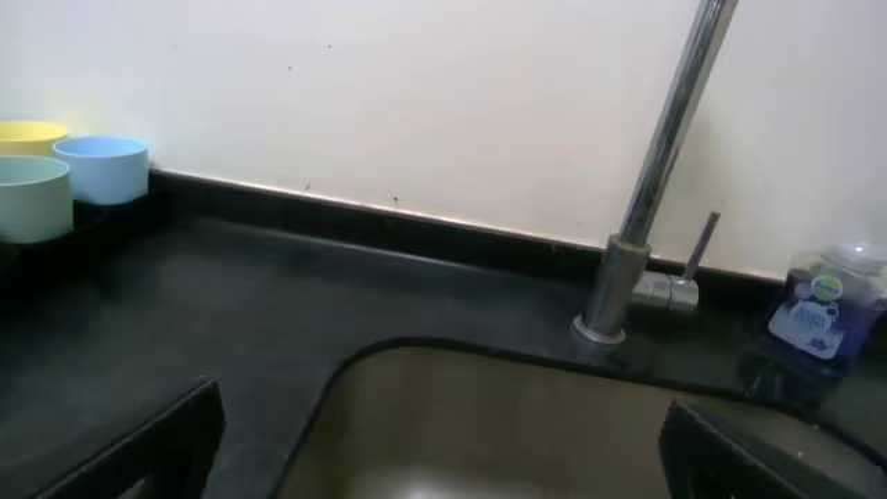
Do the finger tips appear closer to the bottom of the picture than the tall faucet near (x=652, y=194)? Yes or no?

Yes.

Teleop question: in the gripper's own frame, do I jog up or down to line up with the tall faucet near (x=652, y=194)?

Down.

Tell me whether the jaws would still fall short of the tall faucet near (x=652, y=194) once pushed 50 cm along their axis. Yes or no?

No.

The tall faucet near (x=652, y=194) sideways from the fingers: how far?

Right 16.5 cm.

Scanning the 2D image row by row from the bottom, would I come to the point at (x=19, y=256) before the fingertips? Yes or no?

No.

